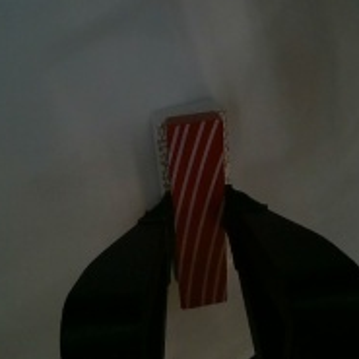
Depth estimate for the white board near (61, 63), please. That's 14.9 centimetres.
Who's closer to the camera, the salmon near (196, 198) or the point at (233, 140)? Pretty sure it's the salmon near (196, 198).
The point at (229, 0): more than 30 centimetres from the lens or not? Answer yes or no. no
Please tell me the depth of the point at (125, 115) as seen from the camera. Looks like 16.3 centimetres.
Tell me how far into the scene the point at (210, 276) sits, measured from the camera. Around 15.7 centimetres.
